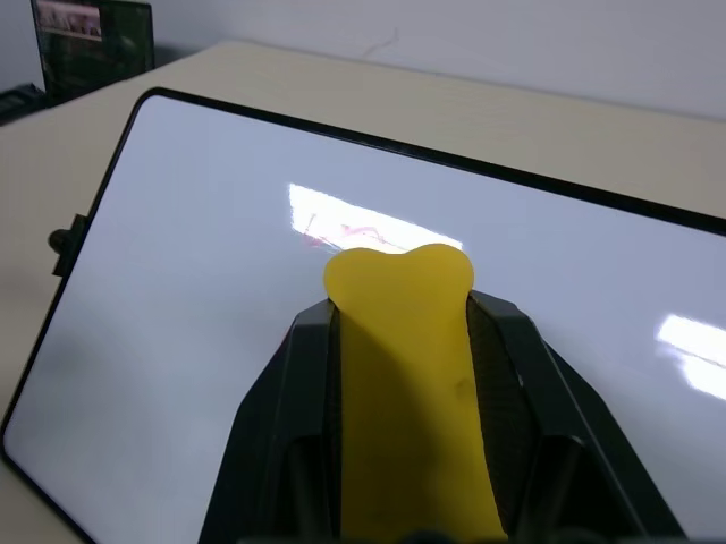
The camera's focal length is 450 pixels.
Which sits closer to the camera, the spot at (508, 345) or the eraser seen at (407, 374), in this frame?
spot at (508, 345)
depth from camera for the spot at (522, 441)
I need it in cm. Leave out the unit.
6.7
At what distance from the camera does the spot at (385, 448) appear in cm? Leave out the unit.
9.1
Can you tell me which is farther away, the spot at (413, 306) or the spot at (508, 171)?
spot at (508, 171)
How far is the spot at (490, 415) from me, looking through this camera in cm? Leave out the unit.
8.1
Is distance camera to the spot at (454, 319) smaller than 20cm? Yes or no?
Yes
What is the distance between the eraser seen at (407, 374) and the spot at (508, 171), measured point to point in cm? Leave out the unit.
8.5
